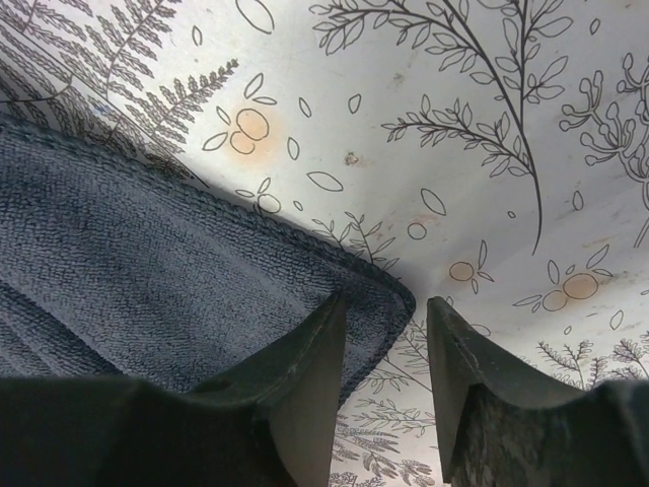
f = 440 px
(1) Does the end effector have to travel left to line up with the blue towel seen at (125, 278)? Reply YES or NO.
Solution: YES
